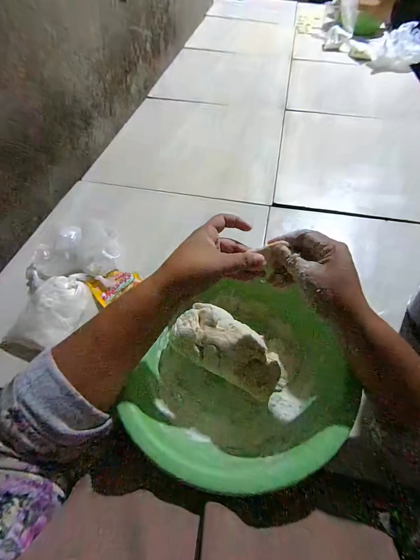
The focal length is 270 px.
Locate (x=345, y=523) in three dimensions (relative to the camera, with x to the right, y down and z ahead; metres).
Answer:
(0.138, 0.248, 0.273)

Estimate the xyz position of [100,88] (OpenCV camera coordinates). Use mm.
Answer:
(-503, -881, 1232)

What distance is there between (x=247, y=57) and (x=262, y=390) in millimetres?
1411

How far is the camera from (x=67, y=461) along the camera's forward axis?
0.870 feet

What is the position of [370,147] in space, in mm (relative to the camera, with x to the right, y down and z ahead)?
(460, -380, 769)

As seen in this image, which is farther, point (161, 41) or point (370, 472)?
point (161, 41)

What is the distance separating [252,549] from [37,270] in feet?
1.712

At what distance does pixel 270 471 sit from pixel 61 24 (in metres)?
1.576

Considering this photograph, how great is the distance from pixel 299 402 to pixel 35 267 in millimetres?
507

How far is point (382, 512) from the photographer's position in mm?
268

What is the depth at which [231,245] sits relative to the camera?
33.9 cm

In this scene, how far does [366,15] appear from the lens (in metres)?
1.437

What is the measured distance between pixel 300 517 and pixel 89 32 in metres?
1.765

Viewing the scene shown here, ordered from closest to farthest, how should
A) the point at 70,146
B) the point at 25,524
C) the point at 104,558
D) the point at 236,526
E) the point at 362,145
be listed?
the point at 25,524 < the point at 104,558 < the point at 236,526 < the point at 362,145 < the point at 70,146

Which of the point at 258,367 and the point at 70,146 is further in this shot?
the point at 70,146

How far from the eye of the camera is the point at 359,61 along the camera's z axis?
1.203 meters

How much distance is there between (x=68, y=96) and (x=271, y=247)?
1.179m

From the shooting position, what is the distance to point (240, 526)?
0.287 meters

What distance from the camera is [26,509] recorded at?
0.225 meters

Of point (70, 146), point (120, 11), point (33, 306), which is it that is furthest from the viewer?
point (120, 11)

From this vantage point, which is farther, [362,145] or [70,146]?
[70,146]

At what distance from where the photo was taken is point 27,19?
2.742 feet

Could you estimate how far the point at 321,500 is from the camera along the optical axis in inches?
11.42
